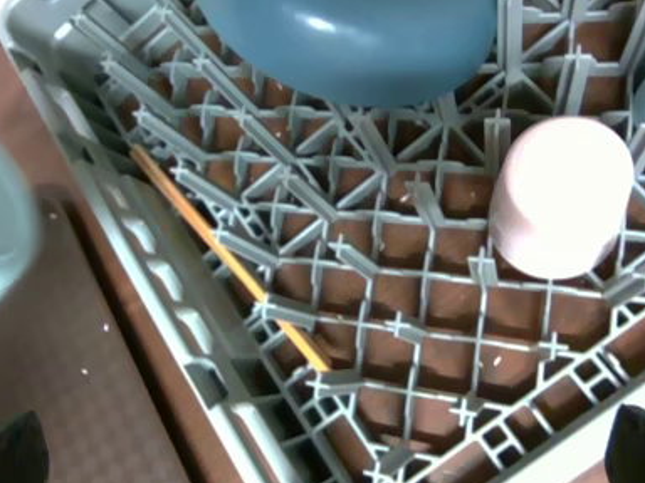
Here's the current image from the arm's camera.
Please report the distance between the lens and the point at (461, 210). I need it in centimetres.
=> 36.3 centimetres
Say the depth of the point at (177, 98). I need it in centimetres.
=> 45.2 centimetres
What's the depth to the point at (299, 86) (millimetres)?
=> 305 millimetres
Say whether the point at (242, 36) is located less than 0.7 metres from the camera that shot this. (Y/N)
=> Y
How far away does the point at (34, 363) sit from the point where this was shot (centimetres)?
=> 45.5 centimetres
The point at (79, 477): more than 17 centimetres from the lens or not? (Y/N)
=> Y
